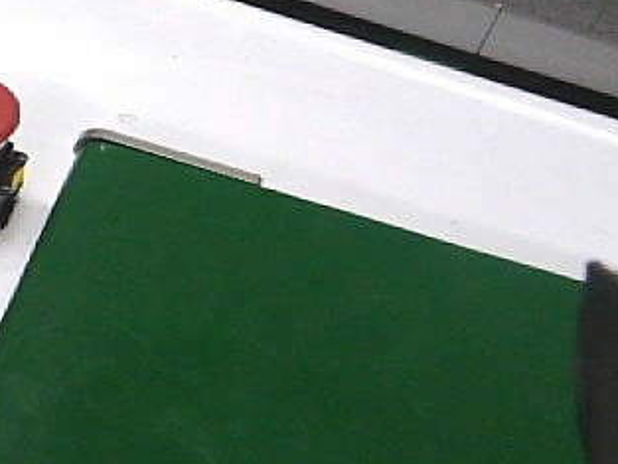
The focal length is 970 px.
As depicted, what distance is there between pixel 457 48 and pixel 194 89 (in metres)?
0.166

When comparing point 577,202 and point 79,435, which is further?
point 577,202

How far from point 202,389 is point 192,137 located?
0.185 metres

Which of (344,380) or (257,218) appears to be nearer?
(344,380)

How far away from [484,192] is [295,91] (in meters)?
0.117

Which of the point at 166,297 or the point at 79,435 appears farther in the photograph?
the point at 166,297

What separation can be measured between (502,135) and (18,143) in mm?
270

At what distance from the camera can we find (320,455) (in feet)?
1.148

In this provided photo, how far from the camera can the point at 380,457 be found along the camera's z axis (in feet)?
1.167

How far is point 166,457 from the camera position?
0.335m

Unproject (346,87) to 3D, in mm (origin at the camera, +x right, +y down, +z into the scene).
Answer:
(22, -82, 552)

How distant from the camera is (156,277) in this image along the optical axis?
37.3 cm

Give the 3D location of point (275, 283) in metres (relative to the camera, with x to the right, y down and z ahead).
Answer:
(-0.013, 0.020, 0.384)

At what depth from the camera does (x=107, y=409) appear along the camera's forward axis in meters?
0.339

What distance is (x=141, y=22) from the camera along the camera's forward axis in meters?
0.542

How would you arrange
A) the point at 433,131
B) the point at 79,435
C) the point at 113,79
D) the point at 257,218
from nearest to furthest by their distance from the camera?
the point at 79,435 → the point at 257,218 → the point at 113,79 → the point at 433,131

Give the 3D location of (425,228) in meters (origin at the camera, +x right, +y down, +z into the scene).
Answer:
(0.060, -0.002, 0.506)

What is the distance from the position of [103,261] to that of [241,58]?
21.0cm

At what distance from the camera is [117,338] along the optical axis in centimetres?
35.5

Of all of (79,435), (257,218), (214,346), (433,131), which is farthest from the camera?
(433,131)

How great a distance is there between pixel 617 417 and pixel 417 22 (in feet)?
1.608

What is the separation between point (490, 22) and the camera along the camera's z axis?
1.822 feet

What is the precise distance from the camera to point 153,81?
1.699 ft
